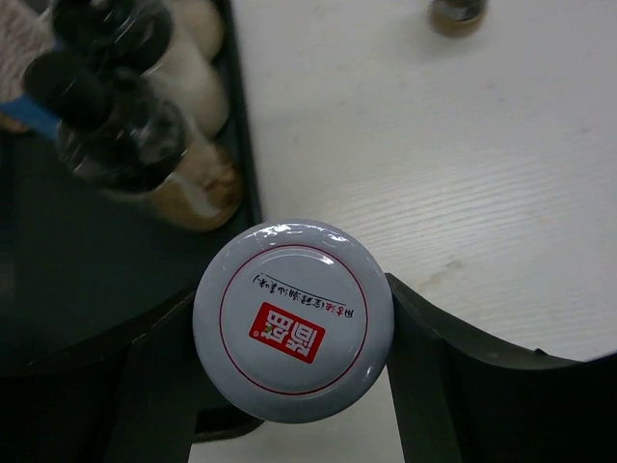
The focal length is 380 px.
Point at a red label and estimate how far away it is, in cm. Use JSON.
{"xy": [277, 328], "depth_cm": 11.1}
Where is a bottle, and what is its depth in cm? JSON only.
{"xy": [127, 142], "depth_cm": 17.1}
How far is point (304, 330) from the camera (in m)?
0.111
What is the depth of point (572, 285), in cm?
23.1
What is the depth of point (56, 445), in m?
0.057
